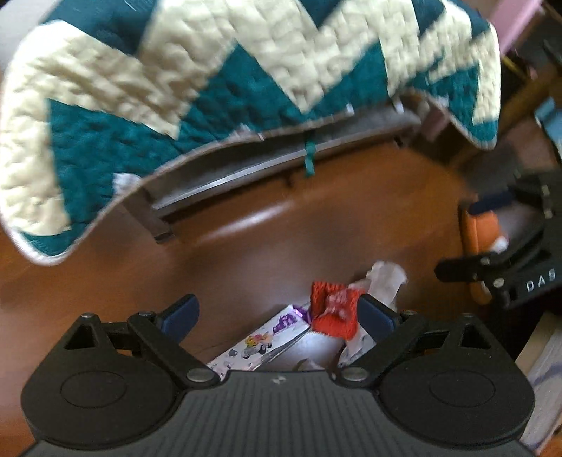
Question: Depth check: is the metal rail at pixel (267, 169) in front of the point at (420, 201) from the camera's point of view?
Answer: Yes.

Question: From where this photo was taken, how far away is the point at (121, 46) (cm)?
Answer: 11.2

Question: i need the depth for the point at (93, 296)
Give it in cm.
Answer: 38.2

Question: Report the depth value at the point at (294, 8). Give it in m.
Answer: 0.139

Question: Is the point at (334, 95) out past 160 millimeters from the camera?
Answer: Yes.

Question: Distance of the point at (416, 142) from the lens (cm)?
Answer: 56.8

